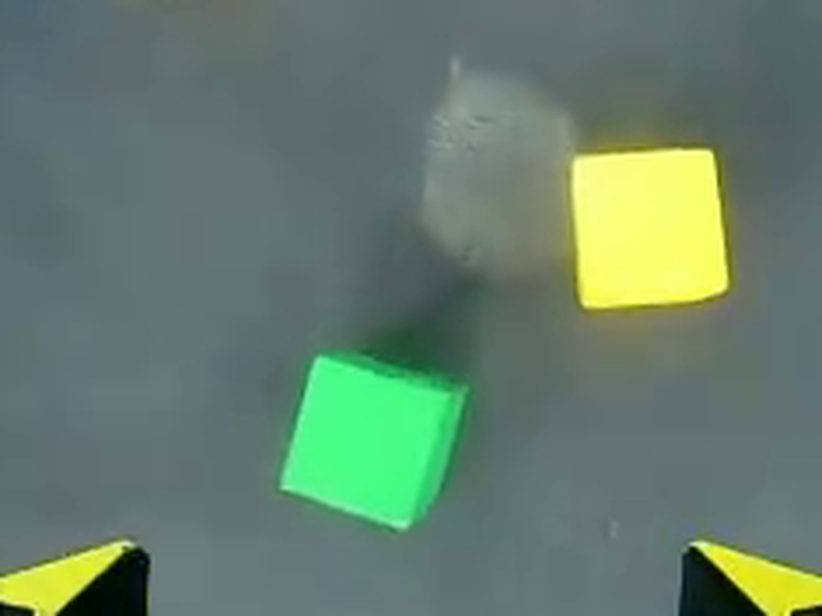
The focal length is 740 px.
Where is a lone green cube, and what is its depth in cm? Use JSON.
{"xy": [376, 439], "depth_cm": 14.6}
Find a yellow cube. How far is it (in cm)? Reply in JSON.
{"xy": [652, 225], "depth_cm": 13.9}
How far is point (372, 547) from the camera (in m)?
0.174
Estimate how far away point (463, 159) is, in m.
0.176
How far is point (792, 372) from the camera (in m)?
0.159
